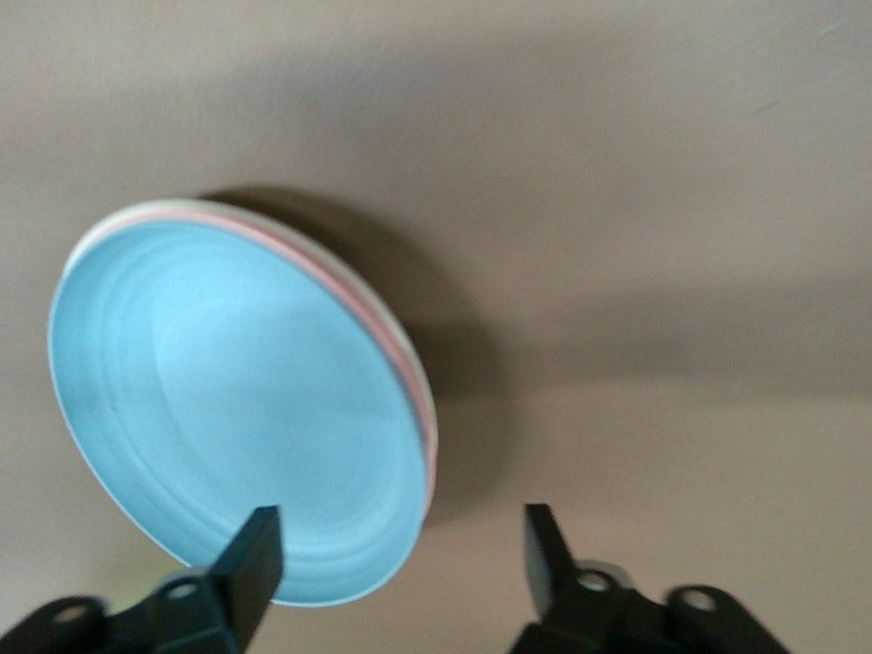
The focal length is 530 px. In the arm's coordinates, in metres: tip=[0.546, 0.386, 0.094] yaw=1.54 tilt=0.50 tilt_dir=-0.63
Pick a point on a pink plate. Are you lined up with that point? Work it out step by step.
Pink plate: at (412, 375)
Spot straight below the gripper: (472, 363)
Gap right in the image ≈ -0.015 m
Gap up in the image ≈ 0.016 m, after correcting for the viewing angle (in raw pixels, the point is below the landing spot)
Image right, in the arm's axes = (cos(yaw), sin(yaw)) = (cos(1.54), sin(1.54)) = (0.031, 1.000)
Image up, in the arm's axes = (-sin(yaw), cos(yaw)) = (-1.000, 0.031)
Move = gap right × image right + gap up × image up = -0.015 × (0.031, 1.000) + 0.016 × (-1.000, 0.031) = (-0.016, -0.015) m
Goal = tip + move = (0.546, 0.386) + (-0.016, -0.015) = (0.530, 0.371) m
Distance to move = √((-0.016)² + (-0.015)²) = 0.022 m
Lined up (within 0.02 m)? 0.022 ≥ 0.02, so no
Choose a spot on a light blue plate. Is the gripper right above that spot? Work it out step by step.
Light blue plate: at (233, 423)
Spot straight below the gripper: (472, 363)
Gap right in the image ≈ -0.116 m
Gap up in the image ≈ -0.039 m
Image right, in the arm's axes = (cos(yaw), sin(yaw)) = (cos(1.54), sin(1.54)) = (0.031, 1.000)
Image up, in the arm's axes = (-sin(yaw), cos(yaw)) = (-1.000, 0.031)
Move = gap right × image right + gap up × image up = -0.116 × (0.031, 1.000) + (-0.039) × (-1.000, 0.031) = (0.035, -0.117) m
Goal = tip + move = (0.546, 0.386) + (0.035, -0.117) = (0.581, 0.269) m
Distance to move = √(0.035² + (-0.117)²) = 0.122 m
Lined up (within 0.02 m)? 0.122 ≥ 0.02, so no
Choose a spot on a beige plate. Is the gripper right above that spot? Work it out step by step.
Beige plate: at (130, 220)
Spot straight below the gripper: (472, 363)
Gap right in the image ≈ -0.127 m
Gap up in the image ≈ 0.070 m
Image right, in the arm's axes = (cos(yaw), sin(yaw)) = (cos(1.54), sin(1.54)) = (0.031, 1.000)
Image up, in the arm's axes = (-sin(yaw), cos(yaw)) = (-1.000, 0.031)
Move = gap right × image right + gap up × image up = -0.127 × (0.031, 1.000) + 0.070 × (-1.000, 0.031) = (-0.074, -0.125) m
Goal = tip + move = (0.546, 0.386) + (-0.074, -0.125) = (0.472, 0.261) m
Distance to move = √((-0.074)² + (-0.125)²) = 0.145 m
Lined up (within 0.02 m)? 0.145 ≥ 0.02, so no
